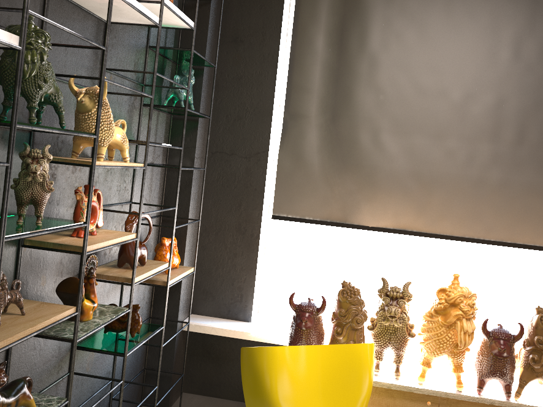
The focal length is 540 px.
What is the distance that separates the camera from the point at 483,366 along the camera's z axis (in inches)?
120

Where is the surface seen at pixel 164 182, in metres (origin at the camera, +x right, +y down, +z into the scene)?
(-0.70, -0.14, 3.60)

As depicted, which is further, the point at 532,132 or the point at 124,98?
the point at 532,132

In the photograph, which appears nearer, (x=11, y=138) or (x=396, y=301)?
(x=11, y=138)

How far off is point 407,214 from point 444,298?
0.80 metres

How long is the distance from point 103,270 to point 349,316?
1350mm

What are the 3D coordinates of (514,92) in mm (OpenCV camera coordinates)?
(1615, -738, 3515)

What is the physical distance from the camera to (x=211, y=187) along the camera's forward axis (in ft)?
12.7

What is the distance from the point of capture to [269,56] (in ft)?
12.3

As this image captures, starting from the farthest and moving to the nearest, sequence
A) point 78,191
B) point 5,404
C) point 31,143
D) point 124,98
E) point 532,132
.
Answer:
point 532,132 > point 124,98 > point 78,191 > point 31,143 > point 5,404

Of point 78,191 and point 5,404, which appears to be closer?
point 5,404

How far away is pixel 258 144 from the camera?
381 centimetres

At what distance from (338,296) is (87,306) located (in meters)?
1.39

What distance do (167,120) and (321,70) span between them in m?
1.12

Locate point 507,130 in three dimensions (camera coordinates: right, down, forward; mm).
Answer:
(1567, -482, 3537)

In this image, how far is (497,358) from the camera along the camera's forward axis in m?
2.97

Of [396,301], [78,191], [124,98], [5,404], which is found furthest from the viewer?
[396,301]

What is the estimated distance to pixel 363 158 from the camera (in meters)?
3.66

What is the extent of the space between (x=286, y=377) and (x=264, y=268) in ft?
5.70

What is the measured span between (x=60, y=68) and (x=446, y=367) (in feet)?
9.34

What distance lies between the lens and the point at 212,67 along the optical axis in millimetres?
3731

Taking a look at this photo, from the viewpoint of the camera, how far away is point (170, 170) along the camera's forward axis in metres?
3.62

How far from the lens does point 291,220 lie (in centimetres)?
381
